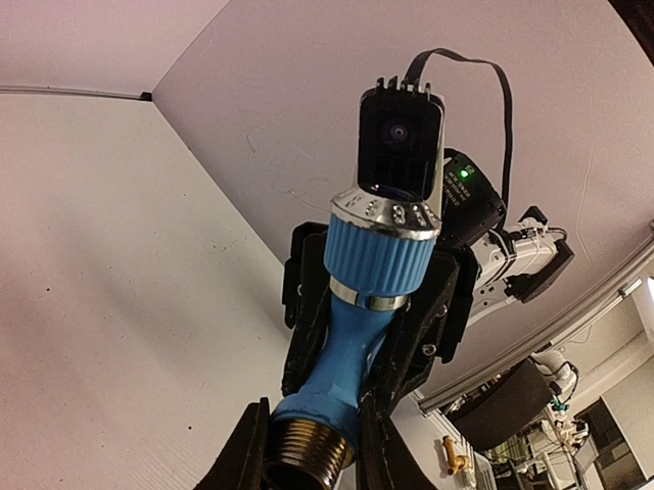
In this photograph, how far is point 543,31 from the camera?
1.693ft

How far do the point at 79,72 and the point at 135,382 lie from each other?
60.4cm

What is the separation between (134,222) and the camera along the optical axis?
0.48 m

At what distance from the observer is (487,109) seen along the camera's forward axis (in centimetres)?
59.8

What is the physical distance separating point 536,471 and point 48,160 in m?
2.56

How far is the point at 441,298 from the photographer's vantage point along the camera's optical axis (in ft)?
0.53

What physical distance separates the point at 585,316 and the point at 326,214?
0.64 m

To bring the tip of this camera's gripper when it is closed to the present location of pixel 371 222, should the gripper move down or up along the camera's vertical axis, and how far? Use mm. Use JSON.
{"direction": "up", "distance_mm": 57}

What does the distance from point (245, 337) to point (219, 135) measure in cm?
47.5

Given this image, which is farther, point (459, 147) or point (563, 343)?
point (563, 343)

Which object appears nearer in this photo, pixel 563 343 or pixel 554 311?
pixel 554 311

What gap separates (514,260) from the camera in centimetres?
34.7

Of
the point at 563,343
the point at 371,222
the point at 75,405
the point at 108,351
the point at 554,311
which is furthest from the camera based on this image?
the point at 563,343

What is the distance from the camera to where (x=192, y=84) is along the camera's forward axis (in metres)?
0.75

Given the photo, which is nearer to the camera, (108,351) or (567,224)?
(108,351)

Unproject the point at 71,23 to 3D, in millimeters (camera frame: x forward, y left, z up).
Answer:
(420, 432, 376)

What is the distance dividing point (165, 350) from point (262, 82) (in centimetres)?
58.2

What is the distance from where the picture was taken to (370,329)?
11.2 cm

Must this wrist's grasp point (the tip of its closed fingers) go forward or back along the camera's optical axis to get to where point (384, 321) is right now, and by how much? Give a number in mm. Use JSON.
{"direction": "forward", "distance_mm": 21}

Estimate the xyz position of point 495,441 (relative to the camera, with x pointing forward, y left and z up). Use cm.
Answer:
(126.0, -80.6, -92.4)

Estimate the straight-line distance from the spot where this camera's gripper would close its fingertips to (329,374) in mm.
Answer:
13

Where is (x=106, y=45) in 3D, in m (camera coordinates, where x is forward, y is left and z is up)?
(0.531, 0.422, 0.386)

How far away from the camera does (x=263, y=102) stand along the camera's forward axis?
2.346 feet

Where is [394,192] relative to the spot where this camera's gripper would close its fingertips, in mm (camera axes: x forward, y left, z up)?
(16, -24, 67)

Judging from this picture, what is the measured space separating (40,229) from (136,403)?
23.8 cm

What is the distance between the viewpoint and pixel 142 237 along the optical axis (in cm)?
47.4

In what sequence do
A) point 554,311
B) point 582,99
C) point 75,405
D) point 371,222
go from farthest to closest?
point 554,311, point 582,99, point 75,405, point 371,222
